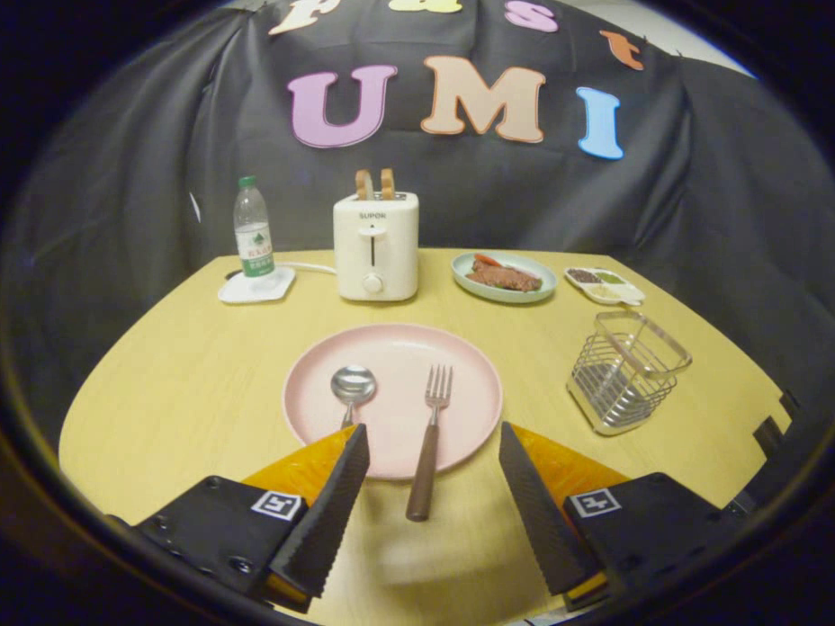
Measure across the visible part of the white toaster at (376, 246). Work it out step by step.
Real span ≈ 12.2 cm
Edges: (334, 246), (417, 246)
Span in the image = 417 - 334 = 83 px
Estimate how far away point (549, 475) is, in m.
0.091
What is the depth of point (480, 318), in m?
0.446
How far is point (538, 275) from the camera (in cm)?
58.4
